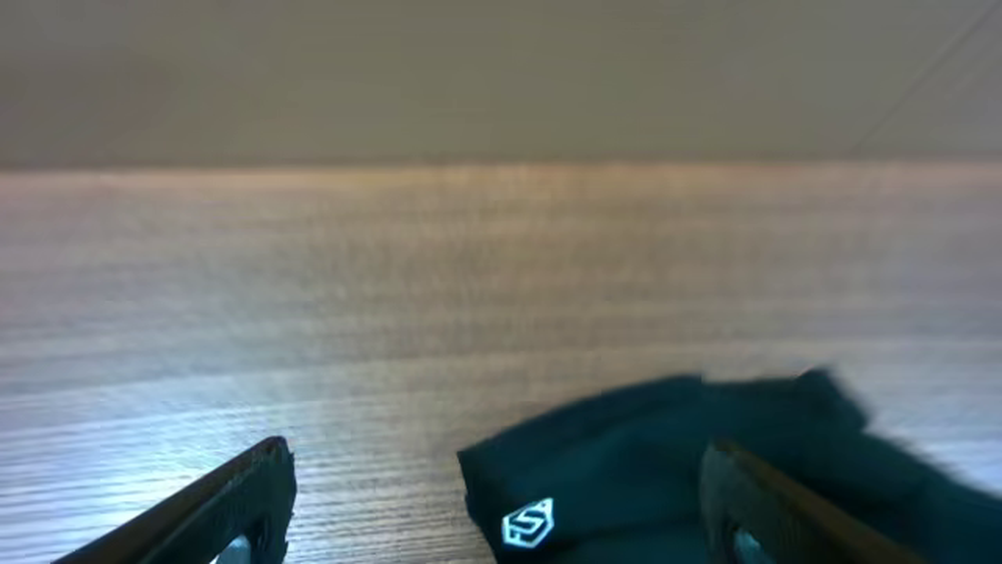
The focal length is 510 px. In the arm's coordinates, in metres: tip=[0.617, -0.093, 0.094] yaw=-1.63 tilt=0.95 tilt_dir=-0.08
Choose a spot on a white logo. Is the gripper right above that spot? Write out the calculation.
White logo: at (528, 525)
Going straight down, the gripper lands at: (490, 505)
Error right in the picture ≈ 0.013 m
Error up in the picture ≈ -0.006 m
Picture right, in the arm's axes = (cos(yaw), sin(yaw)) = (cos(-1.63), sin(-1.63)) = (-0.059, -0.998)
Picture up, in the arm's axes = (-sin(yaw), cos(yaw)) = (0.998, -0.059)
Move = error right × picture right + error up × picture up = 0.013 × (-0.059, -0.998) + (-0.006) × (0.998, -0.059) = (-0.007, -0.013) m
Target = tip + move = (0.617, -0.093) + (-0.007, -0.013) = (0.610, -0.106) m
Distance to move = √((-0.007)² + (-0.013)²) = 0.015 m
Lined up (within 0.02 m)? 0.015 < 0.02, so yes
